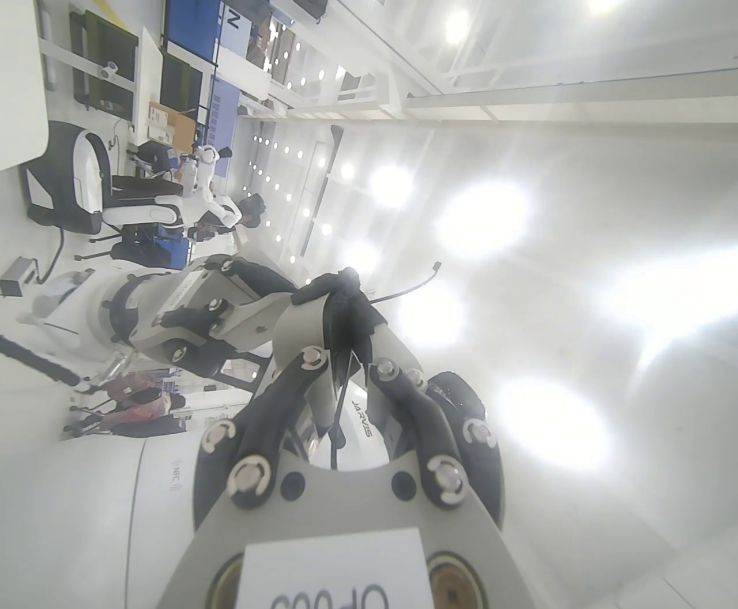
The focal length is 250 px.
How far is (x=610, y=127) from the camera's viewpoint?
2663mm

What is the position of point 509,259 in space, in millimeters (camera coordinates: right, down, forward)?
(2033, -572, 3386)

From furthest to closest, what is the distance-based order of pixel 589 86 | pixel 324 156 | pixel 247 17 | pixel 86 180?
1. pixel 324 156
2. pixel 247 17
3. pixel 589 86
4. pixel 86 180

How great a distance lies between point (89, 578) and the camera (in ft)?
0.833

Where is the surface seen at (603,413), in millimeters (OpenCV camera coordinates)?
(2627, 1174, 2720)

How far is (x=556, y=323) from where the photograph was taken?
299.8 cm

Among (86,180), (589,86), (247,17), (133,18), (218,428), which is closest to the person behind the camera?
(218,428)

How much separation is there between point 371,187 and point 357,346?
5472 millimetres

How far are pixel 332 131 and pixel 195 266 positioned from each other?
672.0cm

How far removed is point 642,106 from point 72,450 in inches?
158.23

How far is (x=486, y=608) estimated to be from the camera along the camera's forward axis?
45 mm

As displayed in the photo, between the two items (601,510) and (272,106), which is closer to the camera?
(601,510)

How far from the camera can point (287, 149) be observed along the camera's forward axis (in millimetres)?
6640

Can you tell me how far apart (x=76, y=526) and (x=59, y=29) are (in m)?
3.219

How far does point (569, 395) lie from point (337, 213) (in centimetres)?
498.5

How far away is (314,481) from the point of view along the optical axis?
6.2 centimetres

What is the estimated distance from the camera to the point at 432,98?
4059 mm

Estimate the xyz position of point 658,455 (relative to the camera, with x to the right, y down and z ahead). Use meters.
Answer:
(2.859, 1.440, 2.419)

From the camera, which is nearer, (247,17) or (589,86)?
(589,86)

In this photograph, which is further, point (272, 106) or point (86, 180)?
point (272, 106)

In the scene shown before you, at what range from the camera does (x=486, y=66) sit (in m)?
3.675

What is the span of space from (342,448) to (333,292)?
1.241 feet

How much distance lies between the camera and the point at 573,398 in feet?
9.521
